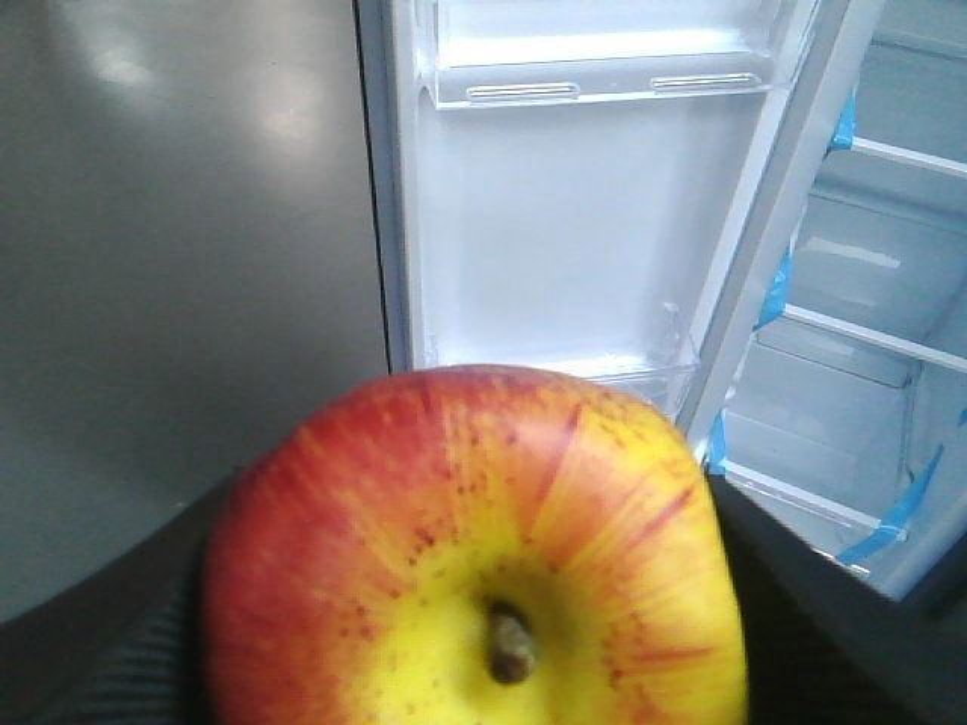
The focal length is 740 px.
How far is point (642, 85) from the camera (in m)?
0.550
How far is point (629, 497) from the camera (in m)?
0.088
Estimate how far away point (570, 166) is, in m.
0.673
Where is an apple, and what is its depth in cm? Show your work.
Pixel: (478, 544)
Edge pixels: (209, 545), (721, 545)
Size in the image = 721 - 209 = 512 px
Physical size ≈ 6.1 cm
Depth = focal length · physical size / size in the image = 740 · 6.1 / 512 = 8.8 cm
